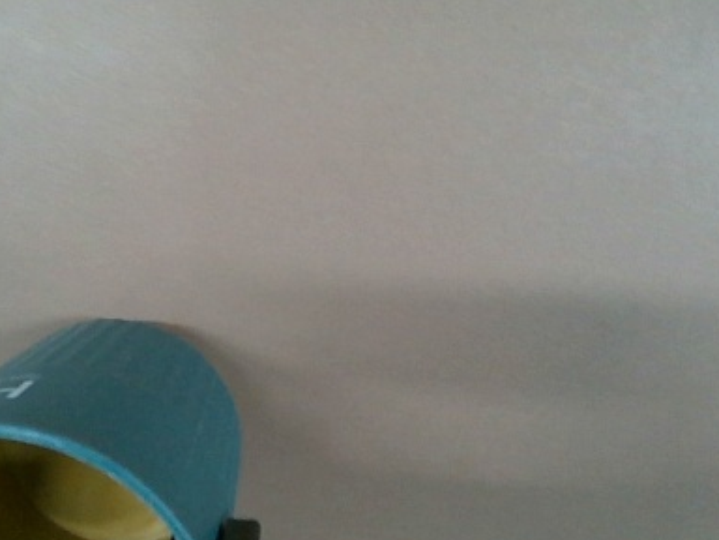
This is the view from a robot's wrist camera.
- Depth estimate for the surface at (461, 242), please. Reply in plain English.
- Looks like 22.8 cm.
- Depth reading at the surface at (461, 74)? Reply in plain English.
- I'd say 22.1 cm.
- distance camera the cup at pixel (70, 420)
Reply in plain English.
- Estimated at 12.6 cm.
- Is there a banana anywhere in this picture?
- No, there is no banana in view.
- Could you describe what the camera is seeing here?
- A blue, rounded, cup-like object with a yellowish inside is partly visible in the lower left corner, with a bit of a white marking on it. The rest of the view is a plain, pale greyish surface with soft shadows across it. A small dark piece shows at the bottom edge beside the blue object.
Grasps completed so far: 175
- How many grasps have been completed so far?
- 175 grasps
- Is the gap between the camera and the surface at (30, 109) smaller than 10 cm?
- no
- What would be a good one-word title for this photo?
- Shadows
